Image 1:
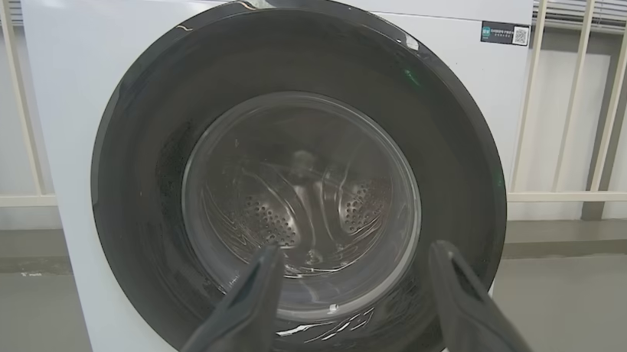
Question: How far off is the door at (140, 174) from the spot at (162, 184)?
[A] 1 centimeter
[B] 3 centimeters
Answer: B

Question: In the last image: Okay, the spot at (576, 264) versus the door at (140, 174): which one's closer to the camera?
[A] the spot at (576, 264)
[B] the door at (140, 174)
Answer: B

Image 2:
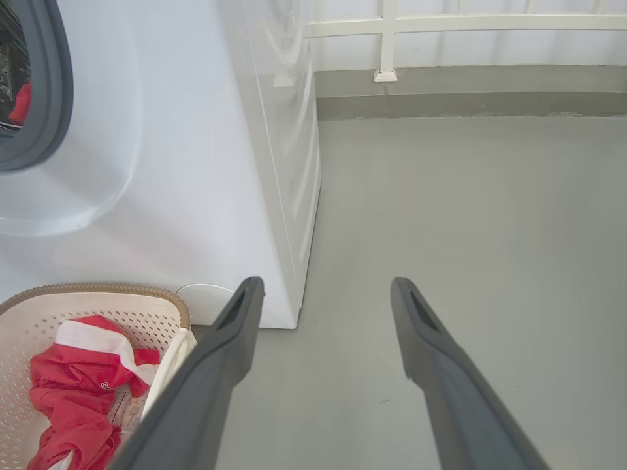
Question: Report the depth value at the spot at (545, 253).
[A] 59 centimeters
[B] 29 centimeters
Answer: A

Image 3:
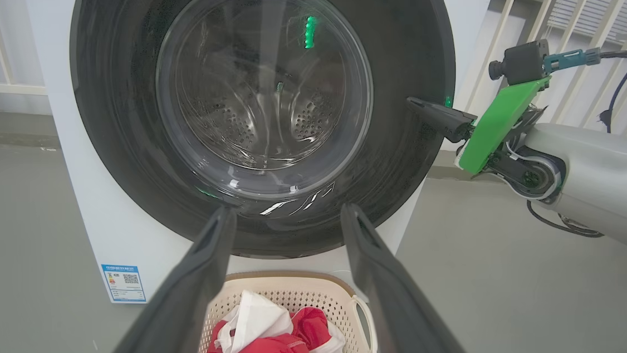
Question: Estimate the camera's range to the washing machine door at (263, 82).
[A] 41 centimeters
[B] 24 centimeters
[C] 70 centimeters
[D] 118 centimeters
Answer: A

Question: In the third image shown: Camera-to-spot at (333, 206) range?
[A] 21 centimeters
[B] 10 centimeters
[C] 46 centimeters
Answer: C

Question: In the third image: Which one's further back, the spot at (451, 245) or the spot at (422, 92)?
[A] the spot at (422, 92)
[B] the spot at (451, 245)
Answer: B

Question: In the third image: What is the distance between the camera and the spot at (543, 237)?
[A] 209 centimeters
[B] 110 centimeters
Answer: B

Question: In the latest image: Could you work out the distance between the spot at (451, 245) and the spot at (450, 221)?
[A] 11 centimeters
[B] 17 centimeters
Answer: B

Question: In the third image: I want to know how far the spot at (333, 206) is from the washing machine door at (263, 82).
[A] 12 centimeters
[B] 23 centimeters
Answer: B

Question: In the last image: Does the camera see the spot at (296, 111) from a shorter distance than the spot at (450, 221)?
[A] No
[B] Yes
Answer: B

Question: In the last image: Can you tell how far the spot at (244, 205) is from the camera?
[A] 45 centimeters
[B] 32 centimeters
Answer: A

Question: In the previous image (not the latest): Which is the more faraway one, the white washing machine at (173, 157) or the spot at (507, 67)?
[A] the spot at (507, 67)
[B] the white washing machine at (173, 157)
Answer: A

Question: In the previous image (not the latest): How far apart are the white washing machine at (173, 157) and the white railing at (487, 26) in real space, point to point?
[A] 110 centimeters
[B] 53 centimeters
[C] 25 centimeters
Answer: A

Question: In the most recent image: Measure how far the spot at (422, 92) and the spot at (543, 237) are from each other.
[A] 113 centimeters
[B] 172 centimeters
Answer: A

